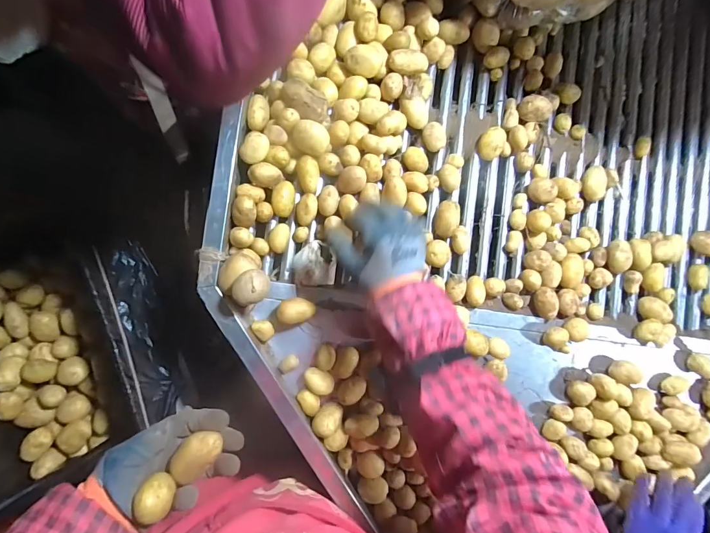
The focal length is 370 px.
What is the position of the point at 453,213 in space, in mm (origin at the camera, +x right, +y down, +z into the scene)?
(151, -81, 566)

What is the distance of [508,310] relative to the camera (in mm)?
597

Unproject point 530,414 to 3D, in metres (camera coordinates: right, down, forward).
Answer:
(0.289, 0.243, 0.601)

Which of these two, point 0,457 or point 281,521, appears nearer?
point 281,521

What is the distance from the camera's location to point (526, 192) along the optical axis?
0.610 meters

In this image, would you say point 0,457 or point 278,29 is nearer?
point 278,29

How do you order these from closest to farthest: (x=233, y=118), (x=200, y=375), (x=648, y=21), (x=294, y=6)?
(x=294, y=6) → (x=233, y=118) → (x=648, y=21) → (x=200, y=375)

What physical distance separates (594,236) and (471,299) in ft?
0.784

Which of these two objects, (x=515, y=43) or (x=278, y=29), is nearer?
(x=278, y=29)

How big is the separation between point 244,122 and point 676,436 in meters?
0.849

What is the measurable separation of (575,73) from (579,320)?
1.395 ft

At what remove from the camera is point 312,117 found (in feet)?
1.713

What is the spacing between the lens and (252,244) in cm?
53.0

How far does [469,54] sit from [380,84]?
0.583 ft

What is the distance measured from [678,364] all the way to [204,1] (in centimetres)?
83.6

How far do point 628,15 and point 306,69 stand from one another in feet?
1.957

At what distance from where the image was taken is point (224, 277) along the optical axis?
0.482 meters

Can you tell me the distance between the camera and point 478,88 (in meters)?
0.621

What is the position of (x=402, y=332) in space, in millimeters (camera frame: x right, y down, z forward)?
(52, 72, 398)

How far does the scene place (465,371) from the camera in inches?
15.01

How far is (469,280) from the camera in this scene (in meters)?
0.584

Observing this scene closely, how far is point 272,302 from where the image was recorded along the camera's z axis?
550mm

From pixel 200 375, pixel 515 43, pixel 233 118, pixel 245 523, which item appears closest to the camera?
pixel 245 523
